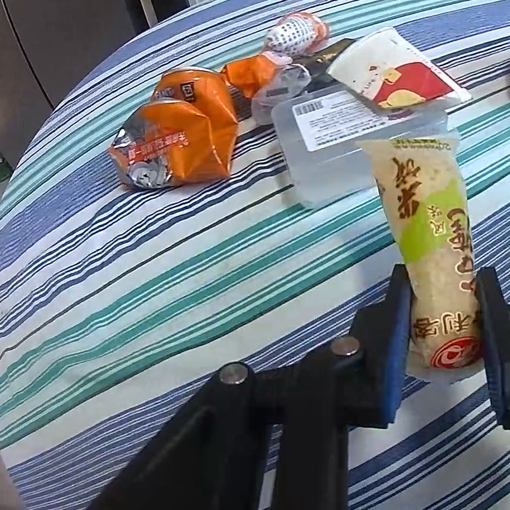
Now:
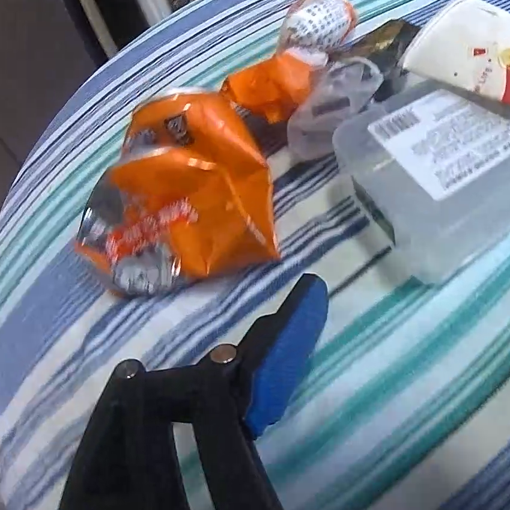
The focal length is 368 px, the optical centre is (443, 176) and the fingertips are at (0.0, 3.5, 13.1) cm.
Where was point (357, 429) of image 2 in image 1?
[238, 285]
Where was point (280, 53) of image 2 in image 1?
[260, 54]
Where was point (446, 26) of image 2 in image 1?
[362, 48]
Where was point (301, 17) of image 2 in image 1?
[277, 31]
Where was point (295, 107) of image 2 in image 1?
[258, 89]
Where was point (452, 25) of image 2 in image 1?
[365, 48]
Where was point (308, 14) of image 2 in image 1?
[281, 30]
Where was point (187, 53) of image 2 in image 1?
[209, 37]
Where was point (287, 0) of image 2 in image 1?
[292, 8]
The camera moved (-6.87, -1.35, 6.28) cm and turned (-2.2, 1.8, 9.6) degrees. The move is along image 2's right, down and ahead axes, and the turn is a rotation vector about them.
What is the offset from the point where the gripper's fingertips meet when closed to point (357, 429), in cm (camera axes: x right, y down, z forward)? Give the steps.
Match in image 1: (238, 285)
Lens distortion: too large to triangulate
Estimated depth ≈ 9.0 cm
Right of the camera ≈ -2.6 cm
Down from the camera ≈ 7.6 cm
Offset = (right, down, depth) − fingertips = (-2.6, 7.6, 9.0) − (0.0, 3.5, 13.1) = (-2.6, 4.1, -4.1) cm
If I closed now, would that point be between the fingertips? no
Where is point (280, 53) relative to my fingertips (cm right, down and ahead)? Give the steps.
Match in image 1: (260, 54)
Lens distortion: too large to triangulate
Estimated depth ≈ 13.9 cm
Right of the camera ≈ -6.9 cm
Down from the camera ≈ -5.2 cm
Offset = (right, down, depth) − fingertips = (-6.9, -5.2, 13.9) − (0.0, 3.5, 13.1) = (-6.9, -8.7, 0.8) cm
If I closed now, would that point be between the fingertips? no
